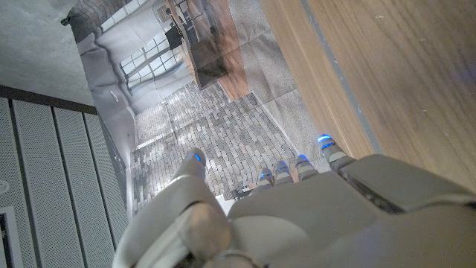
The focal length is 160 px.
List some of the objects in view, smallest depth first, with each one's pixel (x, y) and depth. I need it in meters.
black monitor: [174, 36], 0.672 m
window: [152, 61], 0.699 m
window: [125, 11], 0.735 m

